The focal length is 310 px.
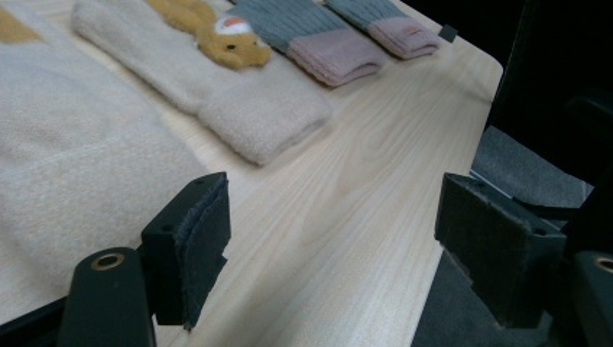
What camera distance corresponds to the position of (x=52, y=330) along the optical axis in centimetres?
5.7

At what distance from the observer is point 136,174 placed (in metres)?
0.13

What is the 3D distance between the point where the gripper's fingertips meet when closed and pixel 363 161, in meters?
0.10

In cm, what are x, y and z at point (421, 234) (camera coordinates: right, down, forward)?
(6.9, 3.7, 18.8)

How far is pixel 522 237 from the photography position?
0.07 metres

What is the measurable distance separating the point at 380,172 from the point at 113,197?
0.500ft

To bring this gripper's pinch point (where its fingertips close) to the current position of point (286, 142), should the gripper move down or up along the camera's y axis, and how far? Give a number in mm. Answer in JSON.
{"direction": "up", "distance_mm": 26}

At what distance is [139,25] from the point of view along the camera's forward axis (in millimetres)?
211

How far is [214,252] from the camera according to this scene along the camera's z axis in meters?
0.09

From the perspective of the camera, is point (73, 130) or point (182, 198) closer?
point (182, 198)

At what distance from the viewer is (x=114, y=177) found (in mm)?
129

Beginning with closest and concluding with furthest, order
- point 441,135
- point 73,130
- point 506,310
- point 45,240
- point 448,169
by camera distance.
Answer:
point 506,310, point 45,240, point 73,130, point 448,169, point 441,135

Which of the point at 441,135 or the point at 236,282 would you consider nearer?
the point at 236,282

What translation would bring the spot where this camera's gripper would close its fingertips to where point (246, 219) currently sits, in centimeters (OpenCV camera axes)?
(-4.0, 1.5, 4.5)

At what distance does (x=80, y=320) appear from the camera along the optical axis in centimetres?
4.9

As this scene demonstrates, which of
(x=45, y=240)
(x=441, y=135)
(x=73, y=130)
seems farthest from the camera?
(x=441, y=135)

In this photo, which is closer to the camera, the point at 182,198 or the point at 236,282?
the point at 182,198

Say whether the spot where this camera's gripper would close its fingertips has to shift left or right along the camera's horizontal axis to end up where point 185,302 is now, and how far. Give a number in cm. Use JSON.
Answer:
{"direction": "left", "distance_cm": 3.6}

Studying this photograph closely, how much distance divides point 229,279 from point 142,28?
0.586 feet

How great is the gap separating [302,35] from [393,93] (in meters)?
0.09

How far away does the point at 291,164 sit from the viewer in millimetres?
190

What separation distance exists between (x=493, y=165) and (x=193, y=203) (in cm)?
155.7

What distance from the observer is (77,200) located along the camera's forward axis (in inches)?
4.65

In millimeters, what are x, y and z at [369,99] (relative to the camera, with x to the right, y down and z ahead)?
(52, -61, 258)

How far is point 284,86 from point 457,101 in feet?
0.62

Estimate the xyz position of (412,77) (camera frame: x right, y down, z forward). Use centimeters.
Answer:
(10.3, -9.4, 30.4)

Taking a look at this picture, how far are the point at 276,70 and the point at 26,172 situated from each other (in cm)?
15.4
